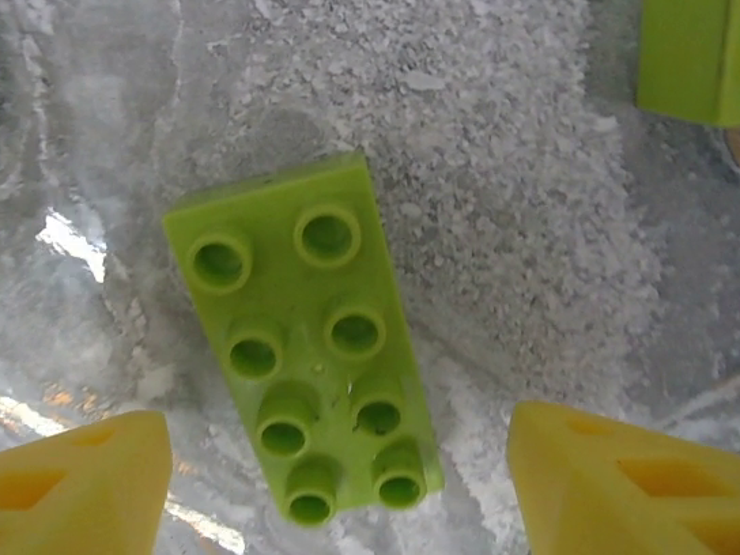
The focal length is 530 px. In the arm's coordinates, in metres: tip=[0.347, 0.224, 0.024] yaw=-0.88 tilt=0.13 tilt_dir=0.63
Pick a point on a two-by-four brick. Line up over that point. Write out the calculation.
Two-by-four brick: pixel (304, 365)
Spot straight below the gripper: (338, 430)
Gap right in the picture ≈ -0.006 m
Gap up in the picture ≈ 0.015 m
Picture right, in the arm's axes = (cos(yaw), sin(yaw)) = (cos(-0.88), sin(-0.88)) = (0.637, -0.771)
Picture up, in the arm's axes = (-sin(yaw), cos(yaw)) = (0.771, 0.637)
Move = gap right × picture right + gap up × picture up = -0.006 × (0.637, -0.771) + 0.015 × (0.771, 0.637) = (0.008, 0.014) m
New position = tip + move = (0.347, 0.224) + (0.008, 0.014) = (0.355, 0.238) m
Length of the move = √(0.008² + 0.014²) = 0.016 m
Lined up to begin with (within 0.02 m)? 0.016 < 0.02, so yes
